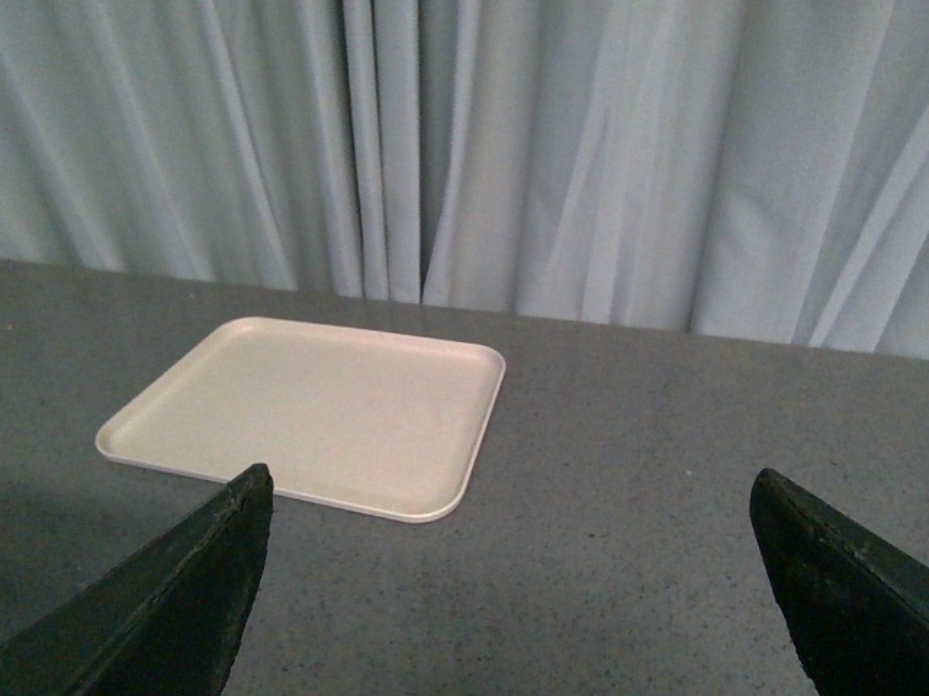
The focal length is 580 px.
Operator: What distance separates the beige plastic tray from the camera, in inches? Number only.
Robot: 19.4
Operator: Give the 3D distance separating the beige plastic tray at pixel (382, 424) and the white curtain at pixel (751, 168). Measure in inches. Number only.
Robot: 15.3
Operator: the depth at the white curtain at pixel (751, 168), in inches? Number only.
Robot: 19.6
